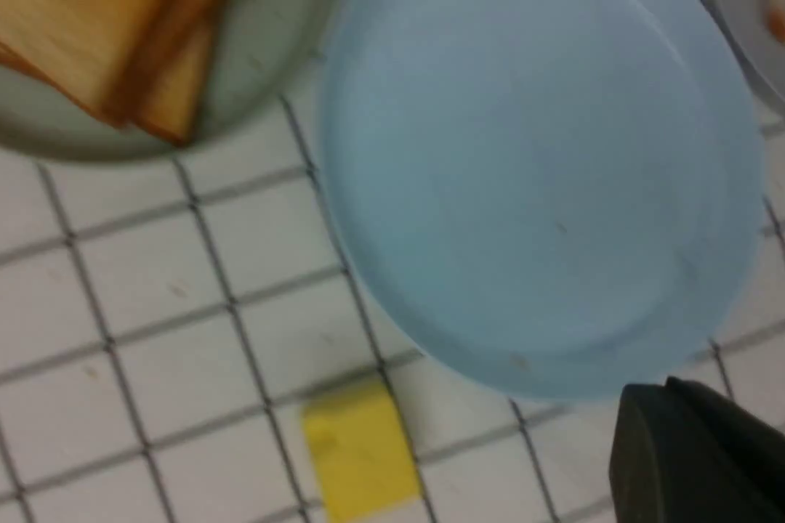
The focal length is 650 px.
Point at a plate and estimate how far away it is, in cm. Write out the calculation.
Location: (541, 146)
Edges: (325, 199), (760, 199)
Span in the image = 760 - 325 = 435 px
Physical span ~ 18.7 cm
Depth = focal length * physical span / span in the image = 650 * 18.7 / 435 = 27.9 cm
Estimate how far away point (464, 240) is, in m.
0.279
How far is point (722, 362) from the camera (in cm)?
29.5
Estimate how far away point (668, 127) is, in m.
0.294
